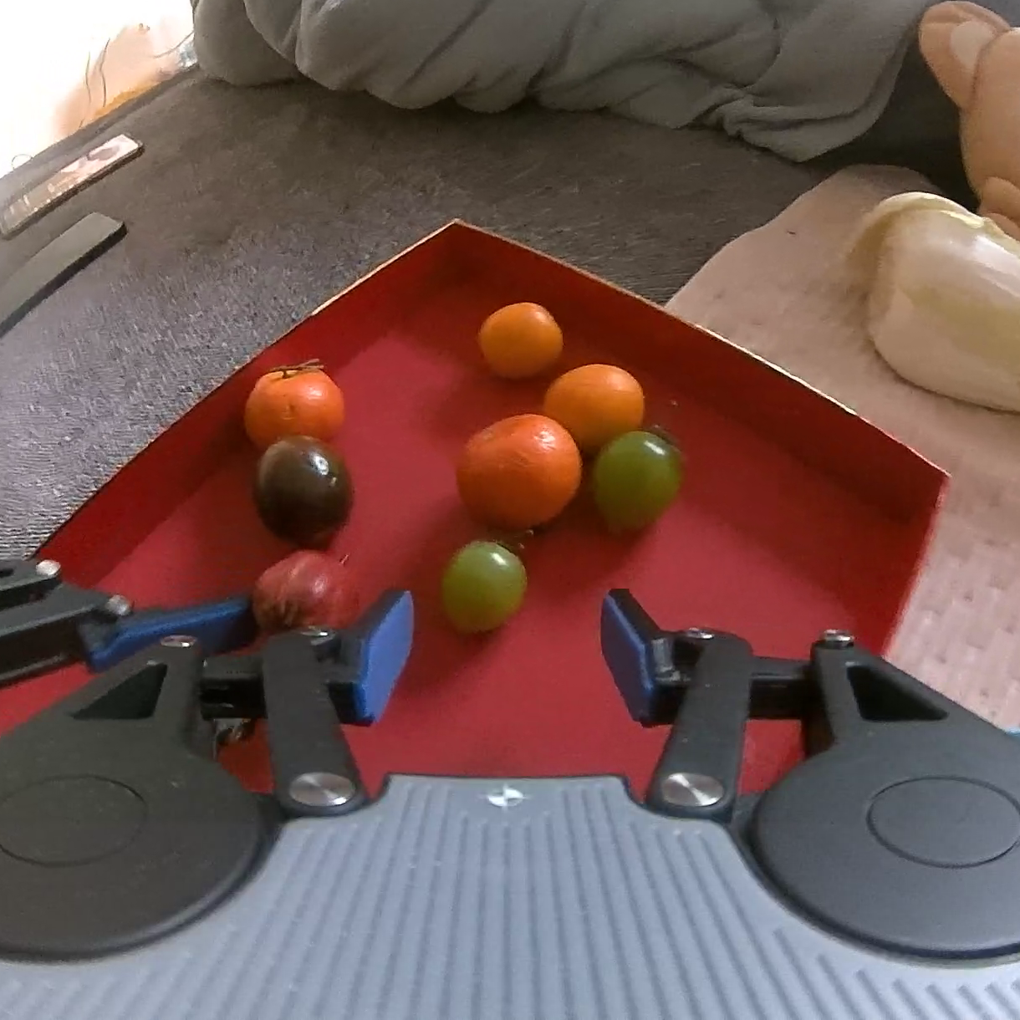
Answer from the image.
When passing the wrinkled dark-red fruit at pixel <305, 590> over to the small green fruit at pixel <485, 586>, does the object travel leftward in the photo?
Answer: No.
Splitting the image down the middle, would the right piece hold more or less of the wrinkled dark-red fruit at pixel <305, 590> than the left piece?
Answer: Less.
